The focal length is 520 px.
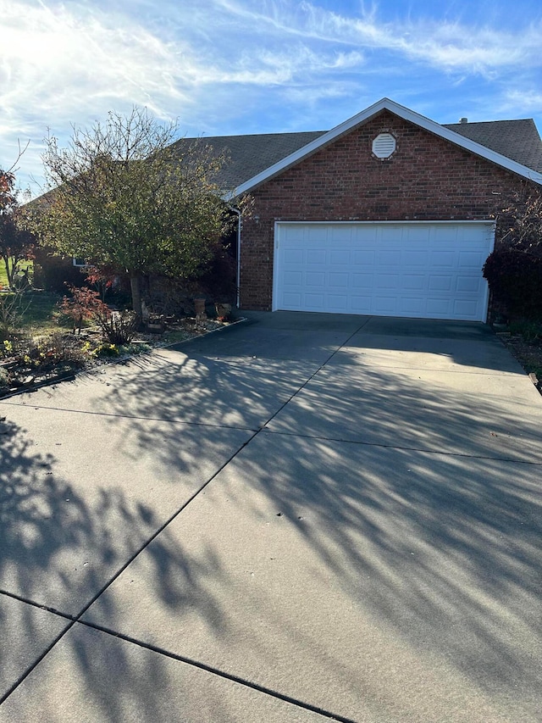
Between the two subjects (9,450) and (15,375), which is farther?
(15,375)

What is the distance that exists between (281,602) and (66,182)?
9.24m

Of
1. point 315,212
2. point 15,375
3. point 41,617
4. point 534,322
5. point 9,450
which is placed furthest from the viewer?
point 315,212

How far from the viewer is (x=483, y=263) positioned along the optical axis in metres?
12.7

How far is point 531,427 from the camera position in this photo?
17.0 feet

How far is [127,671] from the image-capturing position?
6.97 feet

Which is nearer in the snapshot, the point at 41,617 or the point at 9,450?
the point at 41,617

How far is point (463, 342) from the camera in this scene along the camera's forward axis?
10125 millimetres

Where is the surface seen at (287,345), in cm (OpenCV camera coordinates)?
(31, -30, 959)

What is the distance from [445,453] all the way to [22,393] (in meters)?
4.80

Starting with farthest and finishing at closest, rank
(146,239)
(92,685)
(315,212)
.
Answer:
(315,212), (146,239), (92,685)

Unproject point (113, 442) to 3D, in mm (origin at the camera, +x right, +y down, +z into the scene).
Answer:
(-1411, 726, 4633)

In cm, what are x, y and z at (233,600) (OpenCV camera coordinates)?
(-19, 118, 256)

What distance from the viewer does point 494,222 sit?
1238 centimetres

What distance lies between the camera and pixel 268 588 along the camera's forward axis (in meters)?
2.66

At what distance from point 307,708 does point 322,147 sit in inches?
532

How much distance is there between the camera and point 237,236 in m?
14.7

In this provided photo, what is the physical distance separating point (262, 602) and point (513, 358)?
7.46 meters

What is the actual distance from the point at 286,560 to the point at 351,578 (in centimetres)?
38

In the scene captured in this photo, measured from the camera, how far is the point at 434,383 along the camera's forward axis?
6957mm

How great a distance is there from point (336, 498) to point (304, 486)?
293mm

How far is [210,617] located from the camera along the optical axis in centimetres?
244

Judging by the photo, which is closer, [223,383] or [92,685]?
[92,685]
